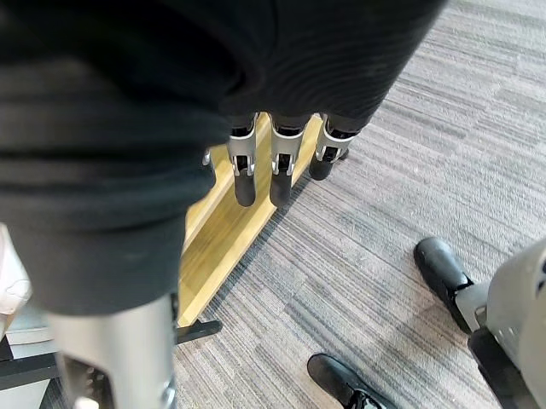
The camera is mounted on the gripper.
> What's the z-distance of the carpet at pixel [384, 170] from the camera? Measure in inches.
It's roughly 22.3 in from the lens.
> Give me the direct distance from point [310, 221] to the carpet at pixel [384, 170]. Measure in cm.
About 19.7 cm apart.
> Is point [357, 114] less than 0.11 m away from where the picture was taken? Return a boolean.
True
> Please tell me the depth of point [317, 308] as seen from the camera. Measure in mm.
Depth: 563 mm.
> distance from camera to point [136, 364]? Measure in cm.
Approximately 5.6 cm.
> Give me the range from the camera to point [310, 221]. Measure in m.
Close to 0.610 m.
